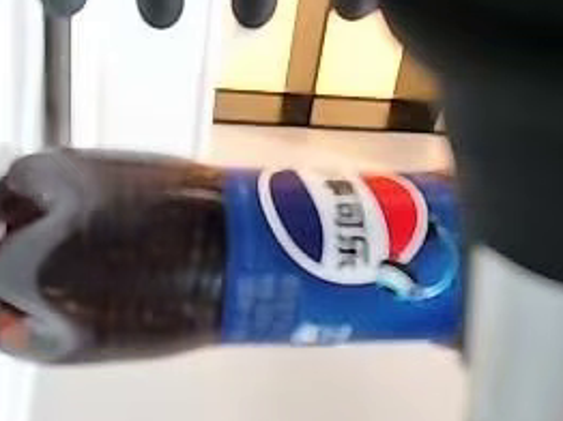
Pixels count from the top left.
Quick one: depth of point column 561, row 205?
Roughly 65 millimeters from the viewpoint.
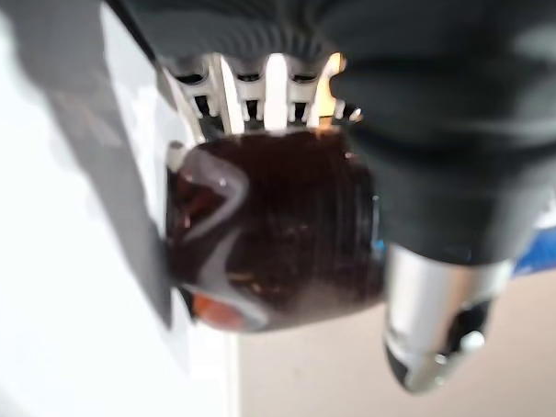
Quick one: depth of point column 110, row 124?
Roughly 66 millimeters from the viewpoint.
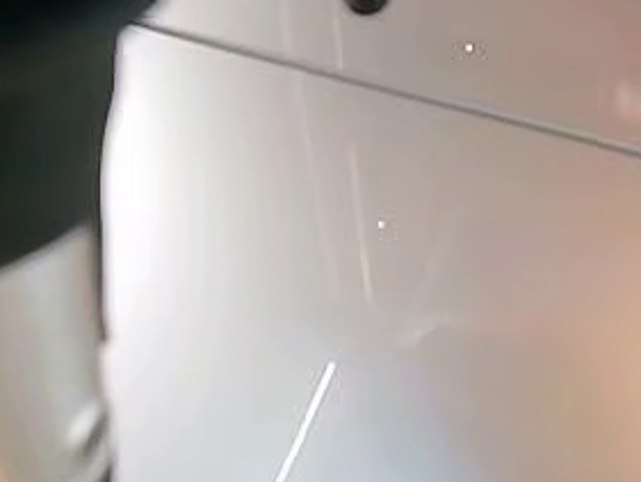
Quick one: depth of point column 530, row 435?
Roughly 423 millimeters from the viewpoint.
